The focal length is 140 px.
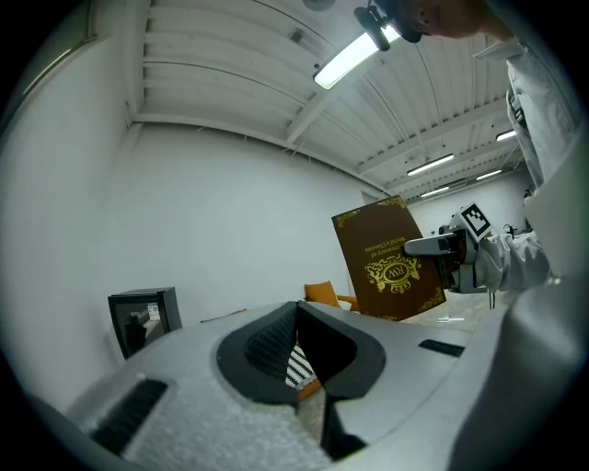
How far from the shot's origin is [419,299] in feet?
0.60

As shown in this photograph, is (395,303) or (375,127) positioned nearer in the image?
(395,303)

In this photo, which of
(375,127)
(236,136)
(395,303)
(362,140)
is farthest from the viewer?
(362,140)

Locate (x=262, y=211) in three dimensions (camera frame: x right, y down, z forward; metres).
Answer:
(-0.369, -0.260, 1.532)

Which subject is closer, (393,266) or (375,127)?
(393,266)

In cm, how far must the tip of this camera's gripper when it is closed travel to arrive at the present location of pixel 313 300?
156.3

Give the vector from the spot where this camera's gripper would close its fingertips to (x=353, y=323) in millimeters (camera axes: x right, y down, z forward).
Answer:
(26, -2, -42)

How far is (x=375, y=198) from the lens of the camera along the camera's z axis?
4.05 metres

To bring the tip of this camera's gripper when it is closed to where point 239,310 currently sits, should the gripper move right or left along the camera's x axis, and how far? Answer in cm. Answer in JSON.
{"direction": "left", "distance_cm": 52.8}

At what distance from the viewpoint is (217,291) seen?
43.00 inches

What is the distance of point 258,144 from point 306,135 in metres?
0.69

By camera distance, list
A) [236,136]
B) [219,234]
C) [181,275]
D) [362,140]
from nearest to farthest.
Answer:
[181,275] → [219,234] → [236,136] → [362,140]

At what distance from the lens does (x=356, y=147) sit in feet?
7.25

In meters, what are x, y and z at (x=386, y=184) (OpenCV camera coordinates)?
(2.923, -1.607, 3.885)

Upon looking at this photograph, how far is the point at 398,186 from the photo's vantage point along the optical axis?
3.75 meters

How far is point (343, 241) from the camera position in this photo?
0.27m

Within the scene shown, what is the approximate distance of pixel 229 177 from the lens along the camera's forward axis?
138.2cm

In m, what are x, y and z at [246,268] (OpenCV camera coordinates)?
(-0.479, 0.333, 1.290)

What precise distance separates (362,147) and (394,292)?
2.85 m

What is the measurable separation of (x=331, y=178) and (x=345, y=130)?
2.994 feet

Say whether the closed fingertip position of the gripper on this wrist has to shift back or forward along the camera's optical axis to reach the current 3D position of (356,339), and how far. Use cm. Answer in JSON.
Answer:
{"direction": "back", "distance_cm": 5.6}

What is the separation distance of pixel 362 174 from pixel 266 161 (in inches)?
87.66

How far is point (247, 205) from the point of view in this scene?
4.711 feet

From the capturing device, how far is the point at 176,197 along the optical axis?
1.03m

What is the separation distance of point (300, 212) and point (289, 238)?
42.8 centimetres

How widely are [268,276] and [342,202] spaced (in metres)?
1.94

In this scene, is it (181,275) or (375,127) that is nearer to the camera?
(181,275)
